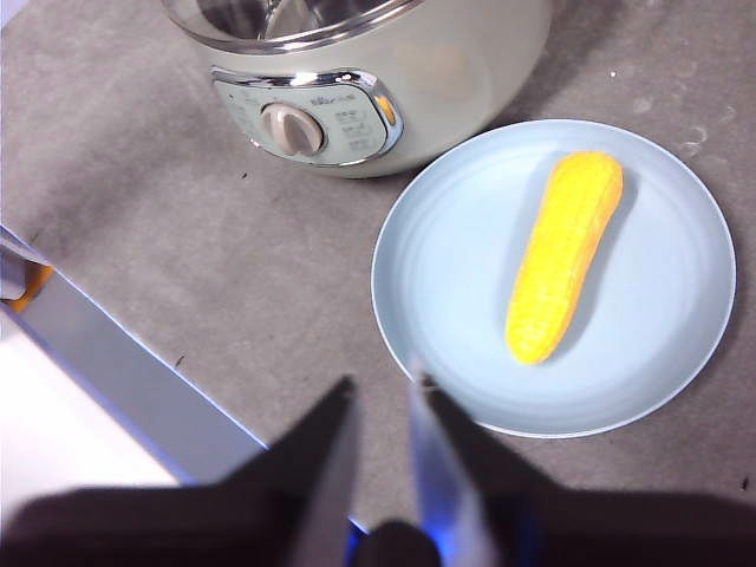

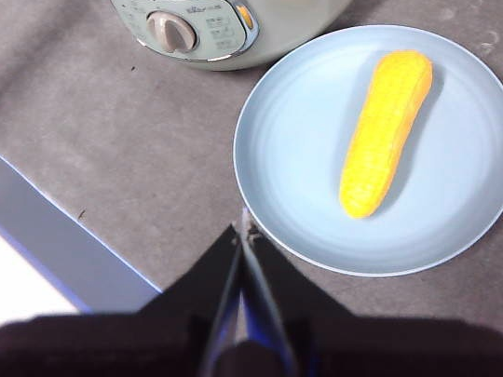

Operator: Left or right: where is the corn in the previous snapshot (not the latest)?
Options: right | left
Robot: right
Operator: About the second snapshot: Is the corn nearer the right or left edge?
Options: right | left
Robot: right
